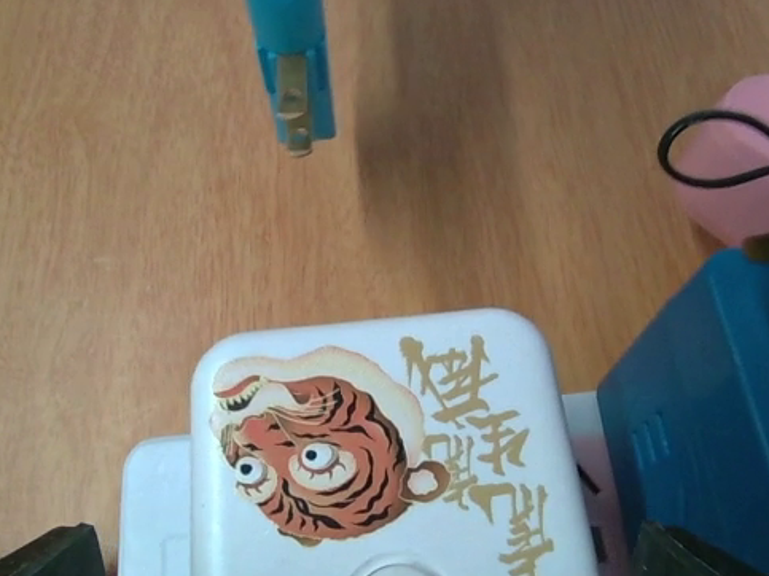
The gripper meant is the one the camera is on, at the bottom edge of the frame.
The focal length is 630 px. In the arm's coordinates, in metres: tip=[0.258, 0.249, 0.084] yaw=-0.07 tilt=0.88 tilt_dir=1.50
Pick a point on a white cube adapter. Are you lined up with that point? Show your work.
White cube adapter: pixel (390, 503)
Spot straight below the gripper: (365, 560)
Gap right in the picture ~ 0.004 m
Gap up in the picture ~ 0.007 m
Picture right, in the arm's axes = (cos(yaw), sin(yaw)) = (cos(-0.07), sin(-0.07)) = (0.998, -0.070)
Picture up, in the arm's axes = (-sin(yaw), cos(yaw)) = (0.070, 0.998)
Move = gap right * picture right + gap up * picture up = 0.004 * (0.998, -0.070) + 0.007 * (0.070, 0.998) = (0.004, 0.007) m
New position = tip + move = (0.258, 0.249) + (0.004, 0.007) = (0.262, 0.256) m
Distance to move = sqrt(0.004**2 + 0.007**2) = 0.008 m
Lined up (within 0.02 m)? 0.008 < 0.02, so yes
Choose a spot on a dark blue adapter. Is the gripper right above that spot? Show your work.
Dark blue adapter: pixel (717, 439)
Spot straight below the gripper: (365, 560)
Gap right in the picture ~ 0.056 m
Gap up in the picture ~ 0.018 m
Picture right, in the arm's axes = (cos(yaw), sin(yaw)) = (cos(-0.07), sin(-0.07)) = (0.998, -0.070)
Picture up, in the arm's axes = (-sin(yaw), cos(yaw)) = (0.070, 0.998)
Move = gap right * picture right + gap up * picture up = 0.056 * (0.998, -0.070) + 0.018 * (0.070, 0.998) = (0.057, 0.014) m
New position = tip + move = (0.258, 0.249) + (0.057, 0.014) = (0.315, 0.263) m
Distance to move = sqrt(0.057**2 + 0.014**2) = 0.059 m
Lined up (within 0.02 m)? 0.059 >= 0.02, so no
